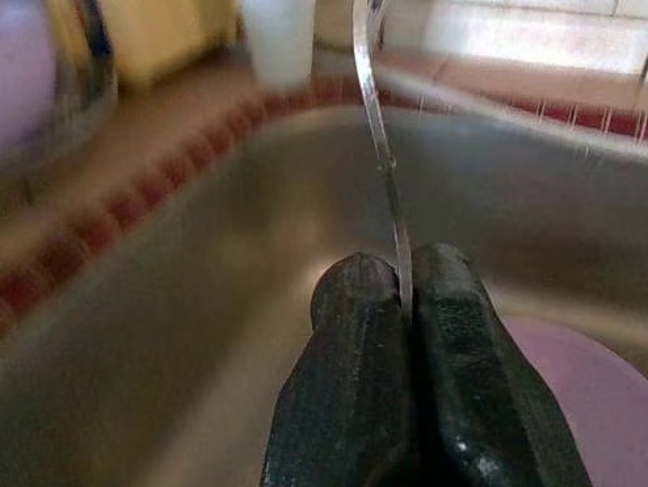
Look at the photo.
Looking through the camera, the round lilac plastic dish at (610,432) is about 9.9 inches away.
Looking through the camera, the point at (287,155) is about 13.1 inches away.
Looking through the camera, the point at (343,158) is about 13.4 inches away.
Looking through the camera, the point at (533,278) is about 13.4 inches away.
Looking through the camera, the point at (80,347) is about 9.1 inches away.
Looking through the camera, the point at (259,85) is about 13.6 inches away.
